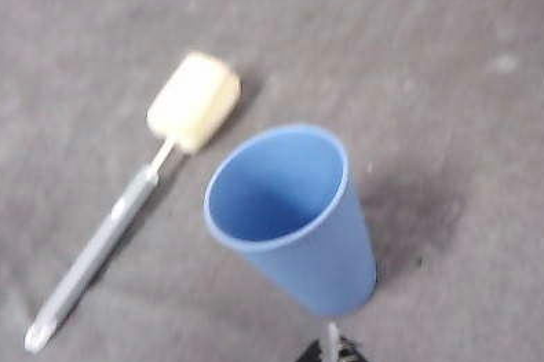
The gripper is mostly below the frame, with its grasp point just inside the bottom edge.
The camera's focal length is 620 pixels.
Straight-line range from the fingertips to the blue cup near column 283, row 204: 26.2 cm.
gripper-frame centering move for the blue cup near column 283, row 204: 3.0 cm left / 5.0 cm down.
